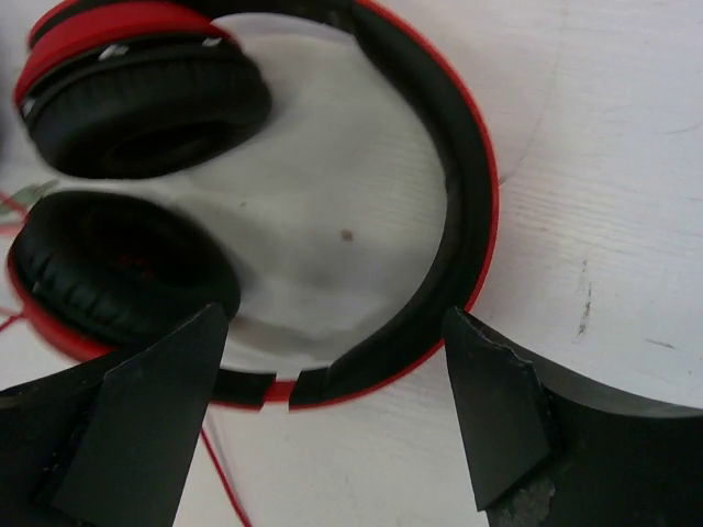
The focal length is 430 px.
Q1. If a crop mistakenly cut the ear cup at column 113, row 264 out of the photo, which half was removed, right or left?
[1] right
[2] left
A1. 2

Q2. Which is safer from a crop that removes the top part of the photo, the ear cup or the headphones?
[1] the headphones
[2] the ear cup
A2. 2

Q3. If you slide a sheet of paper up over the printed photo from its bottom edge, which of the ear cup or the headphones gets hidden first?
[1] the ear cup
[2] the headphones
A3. 1

